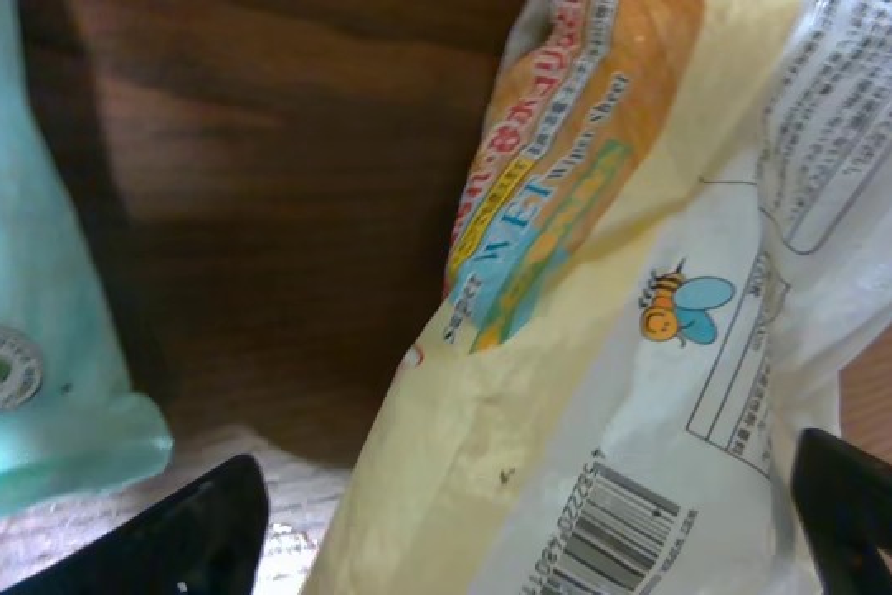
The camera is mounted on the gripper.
Question: I need to know whether the packet at (80, 437) is less than 4 centimetres from the hand's fingertips.
Answer: No.

